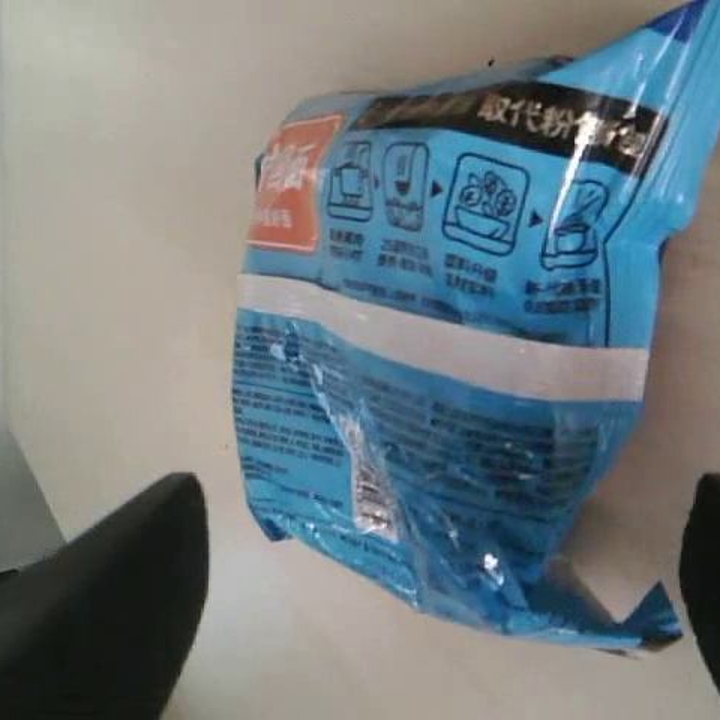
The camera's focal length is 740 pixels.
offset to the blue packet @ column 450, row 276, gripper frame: Right 0.1 cm, up 3.3 cm, forward 3.1 cm
